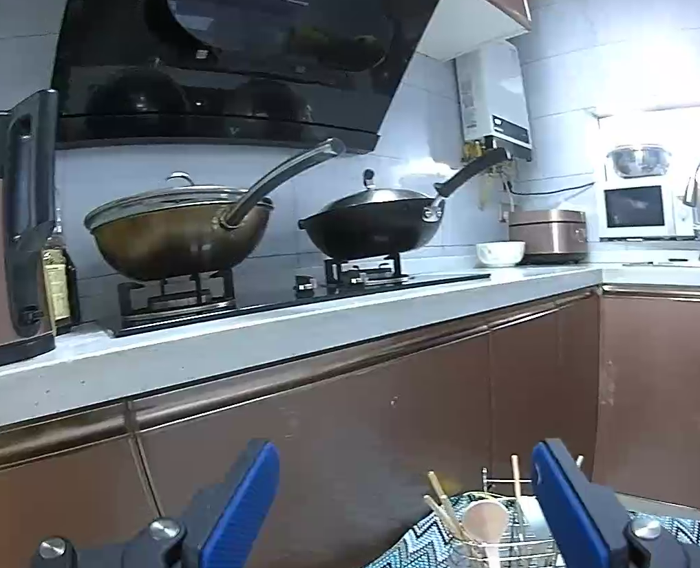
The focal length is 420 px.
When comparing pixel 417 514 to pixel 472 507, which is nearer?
pixel 472 507

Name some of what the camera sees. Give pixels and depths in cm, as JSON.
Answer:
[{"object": "counter", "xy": [274, 335], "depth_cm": 43.6}, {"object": "pale spoon", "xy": [484, 521], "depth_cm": 36.5}]

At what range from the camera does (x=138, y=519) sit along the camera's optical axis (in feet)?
1.086

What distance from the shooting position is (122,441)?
334 mm

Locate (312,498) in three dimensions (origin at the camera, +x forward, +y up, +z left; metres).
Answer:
(0.461, -0.254, 0.051)

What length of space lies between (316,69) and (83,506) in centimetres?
91.3

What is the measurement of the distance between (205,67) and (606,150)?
152.8 cm

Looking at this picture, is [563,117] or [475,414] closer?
[475,414]

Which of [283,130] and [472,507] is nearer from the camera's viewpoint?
[472,507]

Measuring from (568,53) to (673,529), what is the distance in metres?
1.883

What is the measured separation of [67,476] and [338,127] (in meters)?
1.034

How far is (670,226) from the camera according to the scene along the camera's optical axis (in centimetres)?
124.0

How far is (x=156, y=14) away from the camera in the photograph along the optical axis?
0.643 meters

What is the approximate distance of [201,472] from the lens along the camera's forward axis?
380 mm

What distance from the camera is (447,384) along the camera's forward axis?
0.615m

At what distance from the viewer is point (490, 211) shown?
1664 mm

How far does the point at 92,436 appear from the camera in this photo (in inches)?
12.43

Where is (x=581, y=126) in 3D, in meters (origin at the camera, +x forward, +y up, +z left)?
(1.542, 0.712, -0.965)
